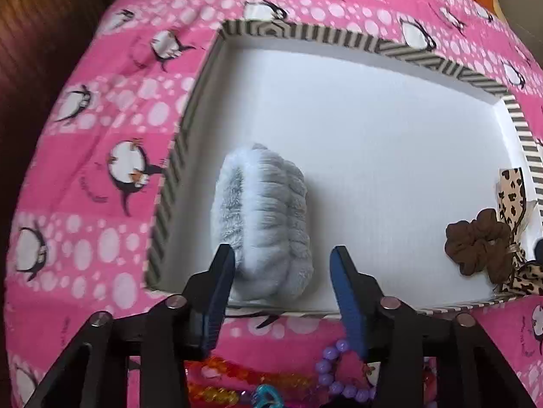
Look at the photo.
If the camera had to face away from the brown scrunchie seen at [476, 245], which way would it rotate, left or right?
left

Which side of the fluffy white scrunchie seen at [259, 204] is the brown scrunchie seen at [476, 245] on, right or left?
right

